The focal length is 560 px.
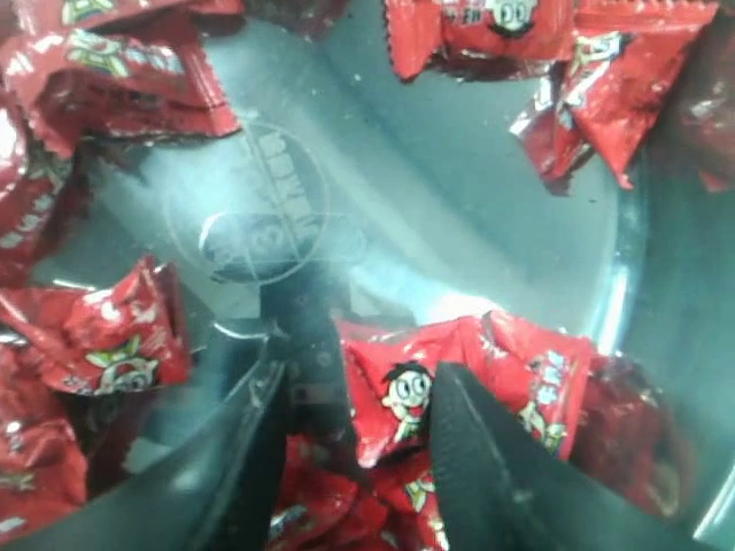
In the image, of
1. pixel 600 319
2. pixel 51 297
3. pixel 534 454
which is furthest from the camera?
pixel 600 319

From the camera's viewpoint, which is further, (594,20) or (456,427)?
(594,20)

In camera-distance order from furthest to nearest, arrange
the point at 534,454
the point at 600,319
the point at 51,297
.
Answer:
1. the point at 600,319
2. the point at 51,297
3. the point at 534,454

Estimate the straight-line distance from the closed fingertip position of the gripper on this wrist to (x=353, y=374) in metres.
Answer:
0.007

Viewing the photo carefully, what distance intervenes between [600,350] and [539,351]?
0.93 inches

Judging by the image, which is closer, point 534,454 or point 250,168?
point 534,454

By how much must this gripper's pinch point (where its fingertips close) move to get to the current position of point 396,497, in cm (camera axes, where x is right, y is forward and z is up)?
(0.7, 0.2, -2.1)

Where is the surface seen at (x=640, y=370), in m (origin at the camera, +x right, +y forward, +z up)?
(0.064, 0.133, -0.028)

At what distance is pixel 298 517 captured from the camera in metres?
0.114

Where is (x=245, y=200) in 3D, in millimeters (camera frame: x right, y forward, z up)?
(-28, 131, 12)

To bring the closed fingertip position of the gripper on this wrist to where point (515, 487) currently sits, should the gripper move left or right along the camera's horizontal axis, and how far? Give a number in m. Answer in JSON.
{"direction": "right", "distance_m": 0.020}

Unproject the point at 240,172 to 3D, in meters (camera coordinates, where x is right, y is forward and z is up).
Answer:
(-0.029, 0.130, 0.018)

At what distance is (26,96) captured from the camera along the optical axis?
0.341ft

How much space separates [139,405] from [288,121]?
7.3 centimetres

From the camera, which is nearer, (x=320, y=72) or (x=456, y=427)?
(x=456, y=427)

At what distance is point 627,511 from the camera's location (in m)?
0.068

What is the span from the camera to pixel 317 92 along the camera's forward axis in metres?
0.132

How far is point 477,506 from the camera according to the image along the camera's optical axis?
0.273ft

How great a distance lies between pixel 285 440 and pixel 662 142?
0.349 feet

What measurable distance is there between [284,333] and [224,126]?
49mm

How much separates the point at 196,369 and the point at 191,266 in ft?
0.077

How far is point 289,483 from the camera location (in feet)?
0.393

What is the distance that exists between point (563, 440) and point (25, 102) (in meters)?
0.121

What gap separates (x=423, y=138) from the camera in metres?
0.135

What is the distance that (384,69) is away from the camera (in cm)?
13.3

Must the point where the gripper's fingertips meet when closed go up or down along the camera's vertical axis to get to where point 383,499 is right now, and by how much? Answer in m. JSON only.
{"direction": "down", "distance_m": 0.021}

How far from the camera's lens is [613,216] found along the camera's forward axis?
13.9cm
